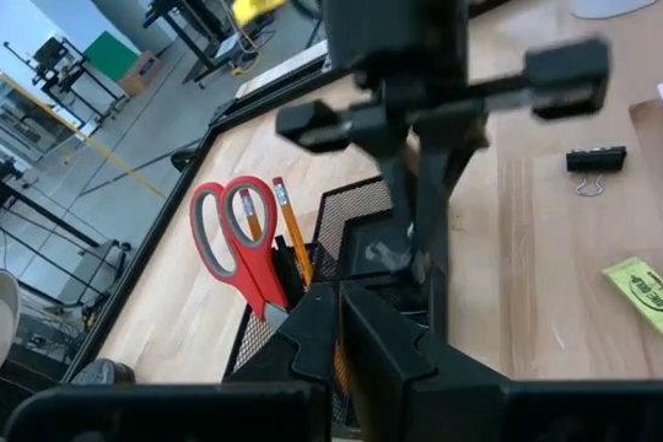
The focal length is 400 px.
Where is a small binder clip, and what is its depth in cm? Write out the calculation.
Location: (602, 160)
Endpoints: (595, 149), (600, 194)
Size in pixels = sqrt((600 - 595)^2 + (194 - 149)^2) = 45 px
True size: about 3.3 cm
Depth = focal length * true size / size in pixels = 400 * 3.3 / 45 = 29.3 cm
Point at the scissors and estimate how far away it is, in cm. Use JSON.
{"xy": [252, 278], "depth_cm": 24.9}
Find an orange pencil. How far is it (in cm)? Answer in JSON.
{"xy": [247, 201], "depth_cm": 25.5}
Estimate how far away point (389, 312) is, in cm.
8.4
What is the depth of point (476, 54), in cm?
45.7
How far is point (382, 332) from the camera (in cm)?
7.5
